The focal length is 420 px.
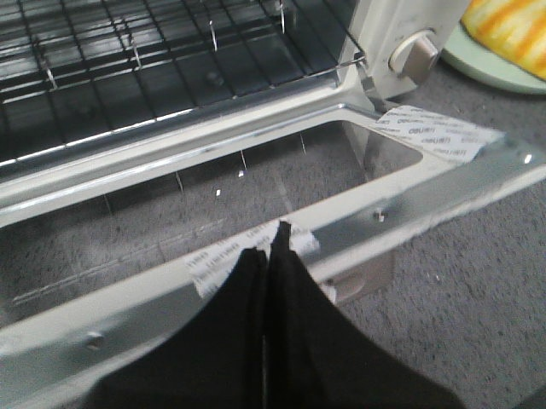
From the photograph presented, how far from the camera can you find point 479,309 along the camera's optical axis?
28.4cm

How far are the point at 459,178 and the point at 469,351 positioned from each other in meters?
0.145

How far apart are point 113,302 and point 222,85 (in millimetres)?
204

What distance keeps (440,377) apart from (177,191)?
8.41 inches

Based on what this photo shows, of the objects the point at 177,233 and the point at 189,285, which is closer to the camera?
the point at 189,285

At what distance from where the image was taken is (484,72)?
36.9cm

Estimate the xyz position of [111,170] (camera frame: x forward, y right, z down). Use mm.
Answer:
(266, -103, -9)

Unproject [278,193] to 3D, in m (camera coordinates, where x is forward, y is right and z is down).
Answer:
(0.314, 0.004, 0.006)

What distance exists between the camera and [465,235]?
1.021 feet

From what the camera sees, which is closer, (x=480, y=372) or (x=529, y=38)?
(x=480, y=372)

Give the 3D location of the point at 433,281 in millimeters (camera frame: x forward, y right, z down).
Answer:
(290, 110, 66)

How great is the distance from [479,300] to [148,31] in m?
0.315

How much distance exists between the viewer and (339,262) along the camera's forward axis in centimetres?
15.5

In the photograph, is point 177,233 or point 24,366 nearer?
point 24,366

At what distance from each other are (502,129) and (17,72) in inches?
15.41

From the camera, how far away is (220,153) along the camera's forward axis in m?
0.280

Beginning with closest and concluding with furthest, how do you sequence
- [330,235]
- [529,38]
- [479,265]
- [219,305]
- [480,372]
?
[219,305] → [330,235] → [480,372] → [479,265] → [529,38]

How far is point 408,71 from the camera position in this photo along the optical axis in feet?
0.970

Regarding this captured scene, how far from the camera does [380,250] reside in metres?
0.162

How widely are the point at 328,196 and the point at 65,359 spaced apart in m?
0.217

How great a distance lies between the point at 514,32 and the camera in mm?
387

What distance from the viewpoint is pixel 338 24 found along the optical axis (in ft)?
0.928

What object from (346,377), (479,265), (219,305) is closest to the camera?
(346,377)
